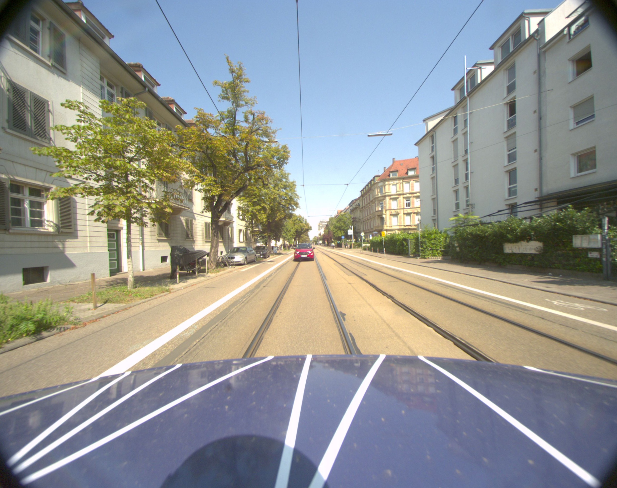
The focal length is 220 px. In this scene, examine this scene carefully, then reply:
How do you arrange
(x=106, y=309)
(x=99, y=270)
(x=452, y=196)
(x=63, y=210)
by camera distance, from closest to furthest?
(x=106, y=309) → (x=63, y=210) → (x=99, y=270) → (x=452, y=196)

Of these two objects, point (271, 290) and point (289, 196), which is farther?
point (289, 196)

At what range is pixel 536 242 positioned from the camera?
30.0 feet

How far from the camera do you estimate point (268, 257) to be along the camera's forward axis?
88.7 ft

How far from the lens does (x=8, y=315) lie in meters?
3.88

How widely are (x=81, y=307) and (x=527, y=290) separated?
14183mm

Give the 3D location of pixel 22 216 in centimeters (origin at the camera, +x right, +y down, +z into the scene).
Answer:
(-1014, -107, 766)

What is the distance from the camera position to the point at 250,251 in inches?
728

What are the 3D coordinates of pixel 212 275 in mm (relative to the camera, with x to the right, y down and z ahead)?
(-5256, 1595, 11751)

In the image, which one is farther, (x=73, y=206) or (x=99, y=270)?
(x=99, y=270)

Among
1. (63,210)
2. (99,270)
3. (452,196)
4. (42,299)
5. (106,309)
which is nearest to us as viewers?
(106,309)

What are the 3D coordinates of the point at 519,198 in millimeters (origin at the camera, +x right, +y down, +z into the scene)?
(15812, -3636, 16337)

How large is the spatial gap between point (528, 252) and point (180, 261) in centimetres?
1611

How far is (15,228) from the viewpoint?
8.15m

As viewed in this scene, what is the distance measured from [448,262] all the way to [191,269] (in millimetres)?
18345

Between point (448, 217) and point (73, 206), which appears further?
point (448, 217)

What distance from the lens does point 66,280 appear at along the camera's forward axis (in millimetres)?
8733

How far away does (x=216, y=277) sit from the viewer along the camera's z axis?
11.4 metres

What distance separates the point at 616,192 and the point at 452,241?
7.01 metres

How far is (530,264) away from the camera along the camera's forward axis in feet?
32.9

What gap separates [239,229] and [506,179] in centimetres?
2894

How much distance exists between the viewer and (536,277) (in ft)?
30.5

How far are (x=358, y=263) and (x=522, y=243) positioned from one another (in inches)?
386
